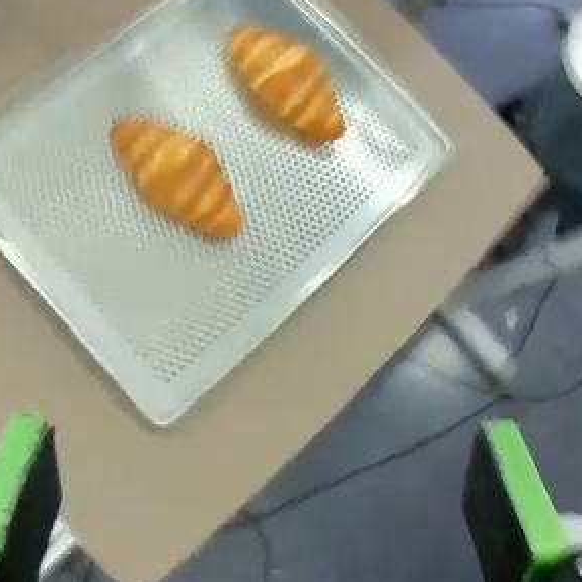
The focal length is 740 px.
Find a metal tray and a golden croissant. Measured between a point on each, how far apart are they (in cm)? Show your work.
Metal tray: at (169, 307), depth ≈ 63.0 cm
Golden croissant: at (173, 169), depth ≈ 61.8 cm
Offset across the image ≈ 11.9 cm
Depth offset = 63.0 − 61.8 = 1.2 cm
Straight-line distance = √(offset across the image² + depth offset²) = √(11.9² + 1.2²) = 12.0 cm
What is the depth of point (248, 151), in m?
0.69
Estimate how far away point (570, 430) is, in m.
1.74
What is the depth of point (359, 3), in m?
0.78
